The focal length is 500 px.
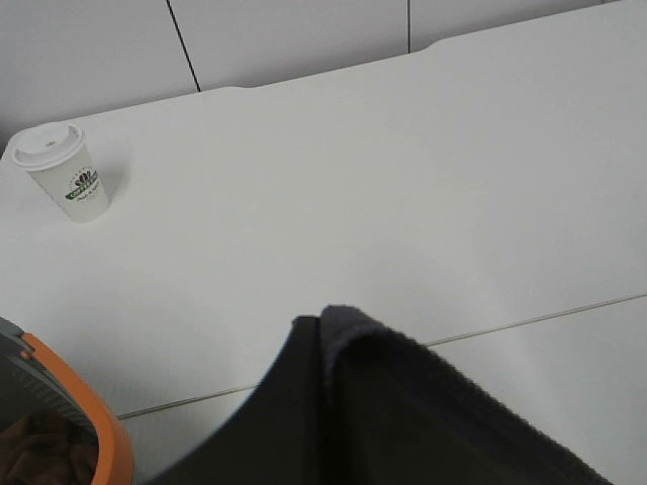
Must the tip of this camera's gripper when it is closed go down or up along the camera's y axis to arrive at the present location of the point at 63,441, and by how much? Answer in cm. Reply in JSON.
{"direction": "down", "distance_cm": 15.8}

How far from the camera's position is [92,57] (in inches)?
34.04

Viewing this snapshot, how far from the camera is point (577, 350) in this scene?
48.6 cm

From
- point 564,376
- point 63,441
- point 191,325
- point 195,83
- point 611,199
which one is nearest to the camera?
point 63,441

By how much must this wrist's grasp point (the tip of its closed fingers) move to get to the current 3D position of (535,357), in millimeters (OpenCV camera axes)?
(206, 100, 365)

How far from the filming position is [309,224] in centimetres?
65.2

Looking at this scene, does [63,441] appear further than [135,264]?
No

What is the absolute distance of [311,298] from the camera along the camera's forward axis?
1.865 feet

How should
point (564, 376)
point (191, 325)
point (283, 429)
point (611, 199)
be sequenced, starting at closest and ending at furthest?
1. point (283, 429)
2. point (564, 376)
3. point (191, 325)
4. point (611, 199)

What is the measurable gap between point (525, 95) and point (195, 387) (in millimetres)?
640

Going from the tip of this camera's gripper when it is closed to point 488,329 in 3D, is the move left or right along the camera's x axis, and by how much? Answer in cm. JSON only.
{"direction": "right", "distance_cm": 17.1}

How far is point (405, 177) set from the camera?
2.266 ft

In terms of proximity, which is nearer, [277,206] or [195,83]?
[277,206]

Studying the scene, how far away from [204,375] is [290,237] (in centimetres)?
20.0

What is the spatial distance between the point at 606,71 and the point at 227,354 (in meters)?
0.722

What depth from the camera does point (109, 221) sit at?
0.708 metres

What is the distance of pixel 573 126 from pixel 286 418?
2.479 feet

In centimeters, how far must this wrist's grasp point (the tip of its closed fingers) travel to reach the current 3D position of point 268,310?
45.4

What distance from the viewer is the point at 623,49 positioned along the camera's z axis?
0.838m

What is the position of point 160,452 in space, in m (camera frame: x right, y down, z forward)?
(-0.151, 0.217, 0.471)

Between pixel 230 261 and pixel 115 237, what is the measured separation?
178mm

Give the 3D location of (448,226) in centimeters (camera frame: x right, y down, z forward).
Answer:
(15.7, 0.8, 61.7)

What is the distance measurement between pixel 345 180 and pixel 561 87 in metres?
0.383

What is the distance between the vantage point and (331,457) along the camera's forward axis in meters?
0.097

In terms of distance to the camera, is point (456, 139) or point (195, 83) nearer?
point (456, 139)

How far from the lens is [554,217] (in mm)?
605

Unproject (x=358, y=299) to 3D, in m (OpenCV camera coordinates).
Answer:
(0.041, 0.089, 0.559)
